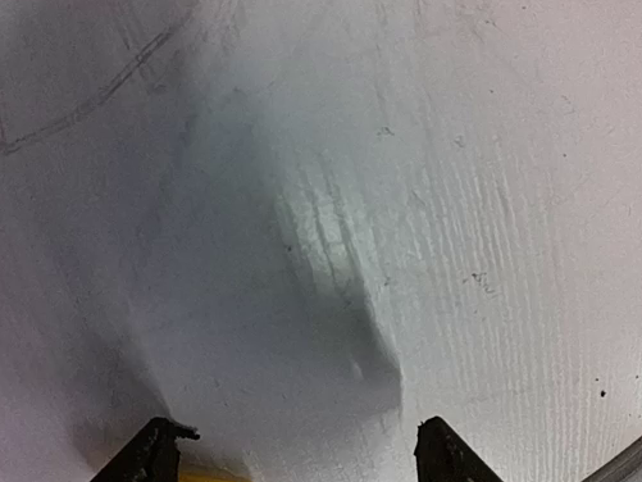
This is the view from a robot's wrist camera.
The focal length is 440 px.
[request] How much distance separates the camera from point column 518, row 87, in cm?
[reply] roughly 9.8 centimeters
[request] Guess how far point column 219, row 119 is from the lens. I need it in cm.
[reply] roughly 8.5 centimeters
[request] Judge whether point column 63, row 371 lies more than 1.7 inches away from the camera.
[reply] yep
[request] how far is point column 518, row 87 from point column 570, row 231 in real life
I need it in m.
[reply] roughly 0.043 meters
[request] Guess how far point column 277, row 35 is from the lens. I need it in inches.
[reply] roughly 3.3 inches
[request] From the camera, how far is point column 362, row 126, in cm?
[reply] roughly 9.1 centimeters
